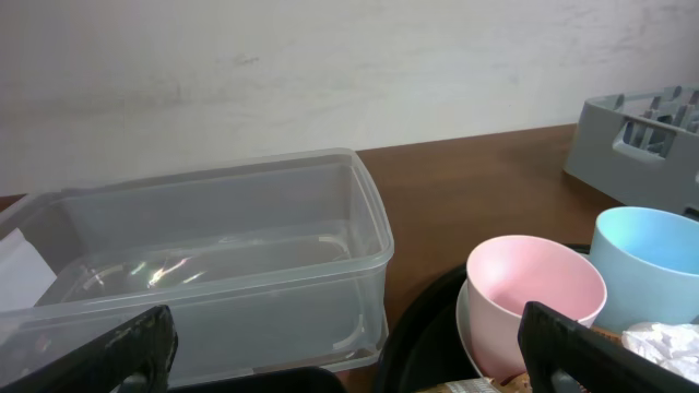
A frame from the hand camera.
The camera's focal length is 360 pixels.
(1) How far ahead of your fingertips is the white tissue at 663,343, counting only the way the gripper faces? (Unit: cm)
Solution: 8.1
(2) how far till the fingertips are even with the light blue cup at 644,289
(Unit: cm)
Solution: 10.8
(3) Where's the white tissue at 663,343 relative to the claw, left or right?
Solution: right
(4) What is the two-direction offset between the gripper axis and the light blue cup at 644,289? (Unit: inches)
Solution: right 7.5, down 3.2
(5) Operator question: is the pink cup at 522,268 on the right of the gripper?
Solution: Yes
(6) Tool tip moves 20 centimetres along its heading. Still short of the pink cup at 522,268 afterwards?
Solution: No
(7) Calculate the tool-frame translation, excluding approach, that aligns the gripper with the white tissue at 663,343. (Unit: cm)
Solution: right 18.9, down 9.9
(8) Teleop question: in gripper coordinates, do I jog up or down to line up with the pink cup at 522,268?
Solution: down
